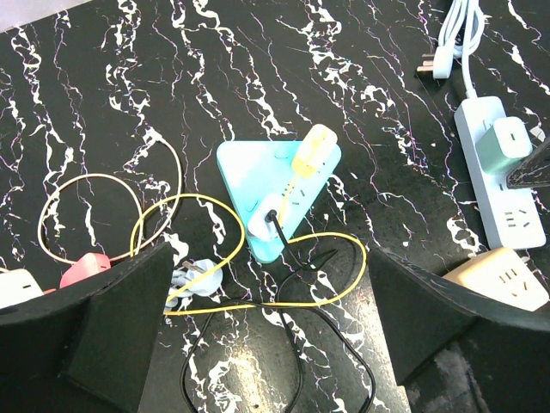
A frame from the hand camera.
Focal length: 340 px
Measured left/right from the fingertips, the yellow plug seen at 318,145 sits 4.0 cm right.
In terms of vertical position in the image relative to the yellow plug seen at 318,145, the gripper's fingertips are further down.
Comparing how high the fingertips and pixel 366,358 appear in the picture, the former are higher.
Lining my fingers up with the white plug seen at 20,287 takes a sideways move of 20.9 cm left.
